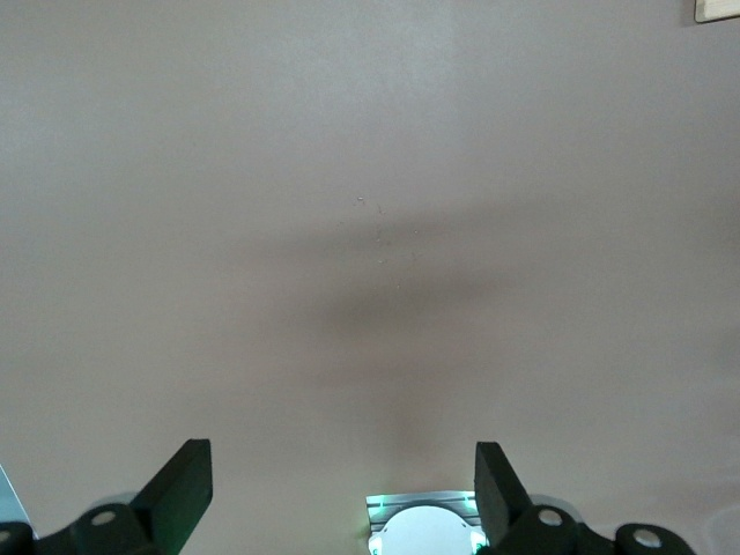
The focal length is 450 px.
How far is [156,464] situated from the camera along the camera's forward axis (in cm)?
70.0

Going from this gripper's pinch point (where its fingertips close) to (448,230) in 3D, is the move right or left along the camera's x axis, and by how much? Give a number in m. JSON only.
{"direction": "right", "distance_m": 0.102}

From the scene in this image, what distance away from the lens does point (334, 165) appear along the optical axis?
53.6 cm

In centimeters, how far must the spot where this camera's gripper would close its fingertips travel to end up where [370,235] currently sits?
41.6

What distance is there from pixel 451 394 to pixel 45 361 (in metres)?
0.589

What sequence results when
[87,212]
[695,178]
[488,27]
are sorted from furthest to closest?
1. [87,212]
2. [695,178]
3. [488,27]

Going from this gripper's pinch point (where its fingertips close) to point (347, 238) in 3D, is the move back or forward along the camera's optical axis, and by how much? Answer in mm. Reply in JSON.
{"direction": "forward", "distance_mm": 401}

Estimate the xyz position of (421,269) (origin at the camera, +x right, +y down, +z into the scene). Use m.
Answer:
(0.061, -0.016, 0.574)

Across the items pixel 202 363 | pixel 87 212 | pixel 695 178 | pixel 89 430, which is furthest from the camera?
pixel 89 430

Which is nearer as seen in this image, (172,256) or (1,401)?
(172,256)

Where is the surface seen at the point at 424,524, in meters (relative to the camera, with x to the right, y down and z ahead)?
(0.077, 0.363, 0.669)

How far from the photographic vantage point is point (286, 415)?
658mm

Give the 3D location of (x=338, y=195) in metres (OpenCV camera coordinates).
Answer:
(-0.043, -0.106, 0.547)

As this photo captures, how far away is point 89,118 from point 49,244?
0.589 feet

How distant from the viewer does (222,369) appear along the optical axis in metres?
0.636

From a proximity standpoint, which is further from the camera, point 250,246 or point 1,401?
point 1,401

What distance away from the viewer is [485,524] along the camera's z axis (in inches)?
5.34

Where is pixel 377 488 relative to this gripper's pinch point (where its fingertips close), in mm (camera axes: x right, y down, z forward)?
(16, 259, 531)

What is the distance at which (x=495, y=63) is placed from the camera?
1.610ft

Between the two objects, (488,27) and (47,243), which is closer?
(488,27)

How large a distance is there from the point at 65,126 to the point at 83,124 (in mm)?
23

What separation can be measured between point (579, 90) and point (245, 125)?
0.383 meters

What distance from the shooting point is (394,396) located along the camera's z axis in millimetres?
638

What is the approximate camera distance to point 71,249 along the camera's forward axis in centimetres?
58.6

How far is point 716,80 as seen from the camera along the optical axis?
486mm

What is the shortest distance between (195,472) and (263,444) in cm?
58.3

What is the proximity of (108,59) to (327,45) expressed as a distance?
0.831 ft
